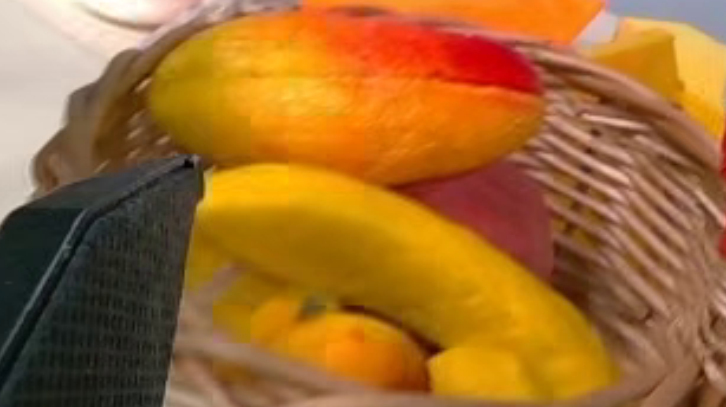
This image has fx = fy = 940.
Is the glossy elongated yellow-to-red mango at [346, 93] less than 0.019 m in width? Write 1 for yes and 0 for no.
0
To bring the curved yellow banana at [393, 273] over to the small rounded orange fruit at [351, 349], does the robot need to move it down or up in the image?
down
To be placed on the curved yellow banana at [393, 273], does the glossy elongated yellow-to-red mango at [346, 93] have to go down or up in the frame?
down
